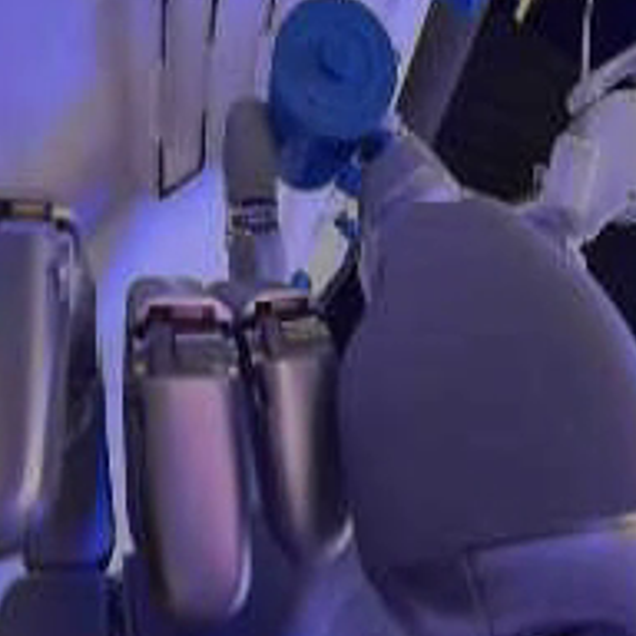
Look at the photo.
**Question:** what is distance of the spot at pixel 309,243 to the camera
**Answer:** 331 mm.

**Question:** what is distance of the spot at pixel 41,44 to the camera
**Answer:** 79 mm.

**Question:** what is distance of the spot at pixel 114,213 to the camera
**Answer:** 130 mm.

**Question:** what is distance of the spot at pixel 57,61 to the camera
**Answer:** 85 mm.

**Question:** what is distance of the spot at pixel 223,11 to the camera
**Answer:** 105 mm.

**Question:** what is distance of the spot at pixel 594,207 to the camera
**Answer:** 310 mm.

